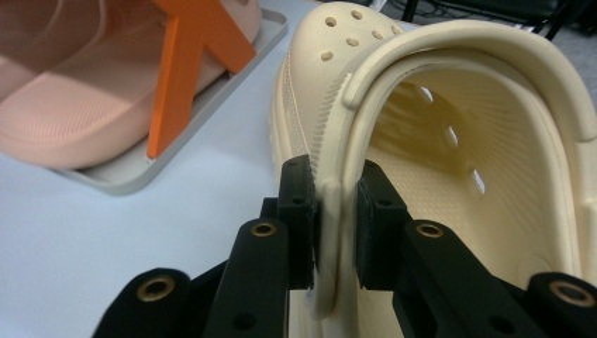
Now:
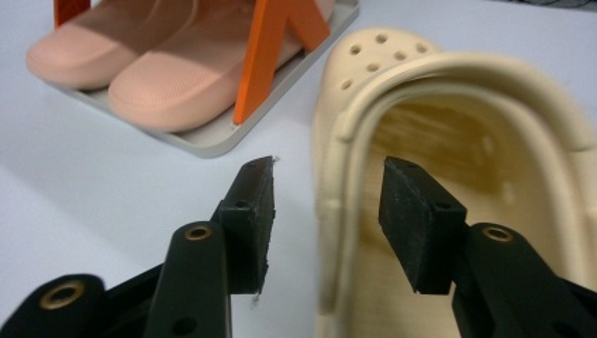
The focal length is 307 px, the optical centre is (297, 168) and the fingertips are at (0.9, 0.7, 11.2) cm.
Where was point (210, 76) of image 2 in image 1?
[119, 106]
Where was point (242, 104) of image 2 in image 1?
[157, 134]
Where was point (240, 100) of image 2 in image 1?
[153, 133]
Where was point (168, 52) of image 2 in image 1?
[67, 76]
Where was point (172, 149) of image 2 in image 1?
[75, 188]
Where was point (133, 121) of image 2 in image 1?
[21, 159]
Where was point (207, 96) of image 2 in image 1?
[115, 127]
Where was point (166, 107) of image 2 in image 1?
[64, 141]
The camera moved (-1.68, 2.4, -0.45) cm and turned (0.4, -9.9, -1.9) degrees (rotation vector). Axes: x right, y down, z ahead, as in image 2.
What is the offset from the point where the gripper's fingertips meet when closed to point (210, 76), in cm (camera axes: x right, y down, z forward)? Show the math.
In image 1: (119, 106)
Lens distortion: small
Corrected for the turn = (119, 106) rotated by (-0.4, 9.9, 1.9) degrees = (186, 108)
Parallax in y = 108 - 76 = 32 px
Pixels from centre = 108 - 168 = -60 px
Depth = (focal length * move down - pixels from centre * move ahead) / parallax = (307 * 2.4 - (-60) * (-0.45)) / 32 = (736.8 - 27) / 32 = 709.8 / 32 = 22.2 cm
Right of the camera = (x - centre x) * depth / focal length = (210 - 297) * 22.2 / 307 = -6.3 cm
Down from the camera = (y - centre y) * depth / focal length = (76 - 168) * 22.2 / 307 = -6.7 cm
From the fingertips = (right, down, depth) - fingertips = (-6.3, -6.7, 22.2) - (0.9, 0.7, 11.2) = (-7.2, -7.4, 11.0) cm
Would the fingertips close on that exact spot? no
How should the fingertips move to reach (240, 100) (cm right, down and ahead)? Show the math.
In image 1: (153, 133)
Lens distortion: small
Corrected for the turn = (153, 133) rotated by (-0.4, 9.9, 1.9) degrees = (215, 134)
Parallax in y = 134 - 100 = 34 px
Pixels from centre = 134 - 168 = -34 px
Depth = (focal length * move down - pixels from centre * move ahead) / parallax = (307 * 2.4 - (-34) * (-0.45)) / 34 = (736.8 - 15.3) / 34 = 721.5 / 34 = 21.2 cm
Right of the camera = (x - centre x) * depth / focal length = (240 - 297) * 21.2 / 307 = -3.9 cm
Down from the camera = (y - centre y) * depth / focal length = (100 - 168) * 21.2 / 307 = -4.7 cm
From the fingertips = (right, down, depth) - fingertips = (-3.9, -4.7, 21.2) - (0.9, 0.7, 11.2) = (-4.8, -5.4, 10.0) cm
Would the fingertips close on that exact spot? no
